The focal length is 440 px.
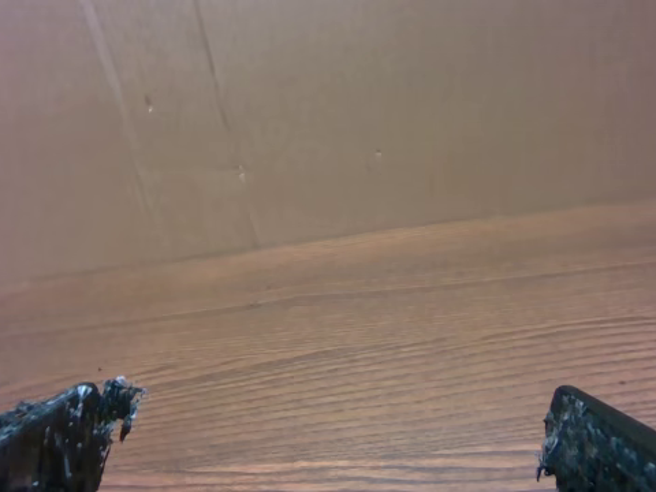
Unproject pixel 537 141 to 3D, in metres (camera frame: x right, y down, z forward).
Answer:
(0.273, -0.136, 0.571)

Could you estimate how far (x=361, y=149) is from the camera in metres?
0.59

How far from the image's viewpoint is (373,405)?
0.34m

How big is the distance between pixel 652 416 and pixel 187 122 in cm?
58.0

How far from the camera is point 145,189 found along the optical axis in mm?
643

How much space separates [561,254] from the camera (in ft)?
1.60

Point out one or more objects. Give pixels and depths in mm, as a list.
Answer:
- brown board [377, 111]: 571 mm

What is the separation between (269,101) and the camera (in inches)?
22.72

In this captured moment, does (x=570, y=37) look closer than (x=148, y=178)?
Yes

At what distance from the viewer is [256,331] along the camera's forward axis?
1.524 ft

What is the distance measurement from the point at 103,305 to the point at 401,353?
0.41 meters

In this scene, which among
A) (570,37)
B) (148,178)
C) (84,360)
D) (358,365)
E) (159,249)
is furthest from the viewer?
(159,249)

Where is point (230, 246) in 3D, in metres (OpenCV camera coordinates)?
(-0.147, 0.001, 0.671)

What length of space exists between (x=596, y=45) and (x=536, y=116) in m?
0.10

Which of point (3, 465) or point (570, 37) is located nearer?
point (3, 465)

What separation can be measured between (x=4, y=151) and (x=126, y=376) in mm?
423

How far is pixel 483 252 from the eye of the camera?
527mm

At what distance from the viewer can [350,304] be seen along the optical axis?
48.1 cm
